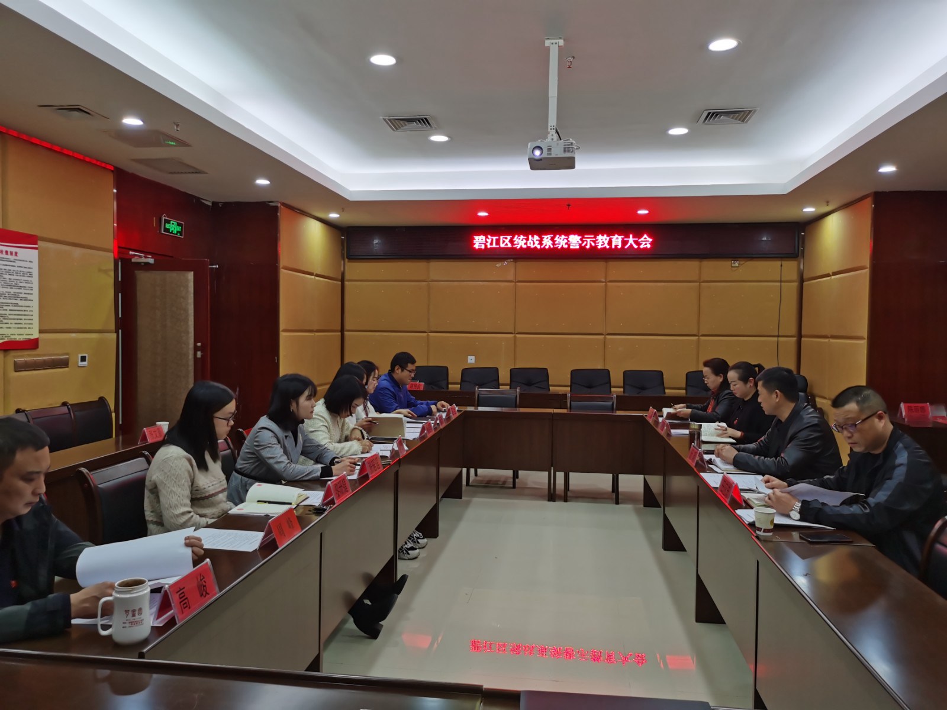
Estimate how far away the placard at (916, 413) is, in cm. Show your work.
Edge pixels: (899, 412), (930, 413)
Real size ~ 24.8 cm
Size in the image = sqrt((930 - 899)**2 + (413 - 412)**2) = 31 px
Focal length ~ 740 px
Depth = focal length * real size / size in the image = 740 * 24.8 / 31 = 592.0 cm
